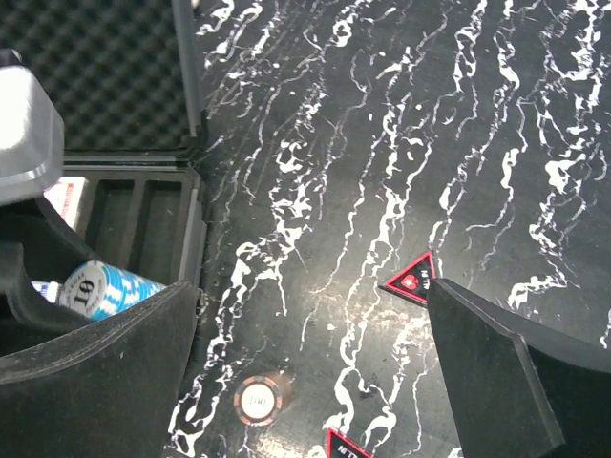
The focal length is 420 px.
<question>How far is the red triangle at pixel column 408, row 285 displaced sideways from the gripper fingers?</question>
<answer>right by 96 mm</answer>
